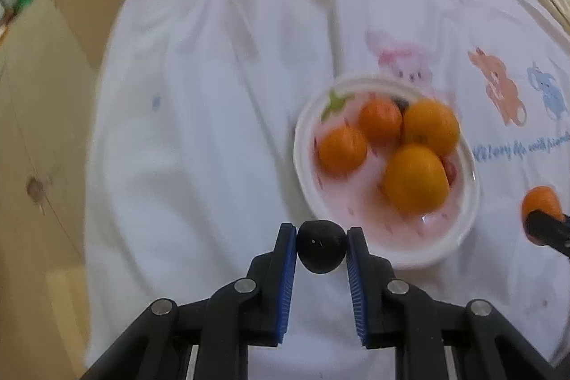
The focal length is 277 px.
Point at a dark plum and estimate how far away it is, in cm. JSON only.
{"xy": [321, 245], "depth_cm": 11.3}
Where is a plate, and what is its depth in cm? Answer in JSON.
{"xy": [462, 235], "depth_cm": 22.9}
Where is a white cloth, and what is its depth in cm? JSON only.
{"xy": [210, 128], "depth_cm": 21.9}
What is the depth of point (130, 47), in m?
0.235
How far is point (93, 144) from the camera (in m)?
0.209
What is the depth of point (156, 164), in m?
0.189
